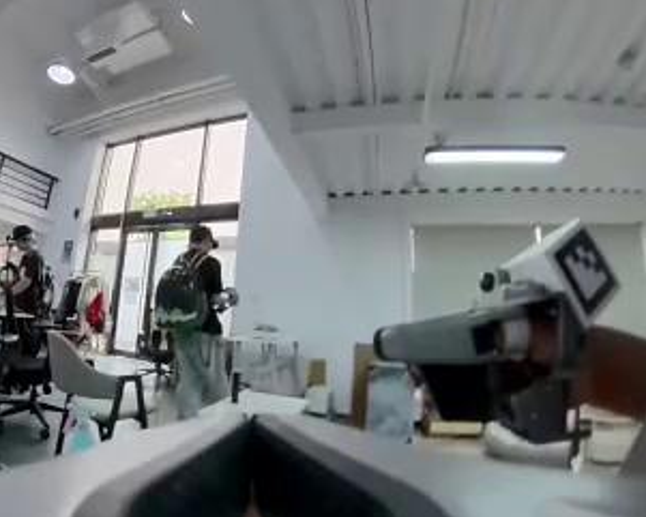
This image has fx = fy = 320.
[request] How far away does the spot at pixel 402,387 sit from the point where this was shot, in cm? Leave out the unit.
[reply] 343.9
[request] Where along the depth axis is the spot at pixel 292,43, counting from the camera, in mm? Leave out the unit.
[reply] 1862
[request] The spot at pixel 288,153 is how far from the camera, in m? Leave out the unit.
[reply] 2.794
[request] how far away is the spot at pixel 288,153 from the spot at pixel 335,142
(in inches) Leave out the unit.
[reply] 22.1
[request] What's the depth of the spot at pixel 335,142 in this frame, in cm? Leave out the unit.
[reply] 309.6
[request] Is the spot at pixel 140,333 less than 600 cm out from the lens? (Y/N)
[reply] Y.
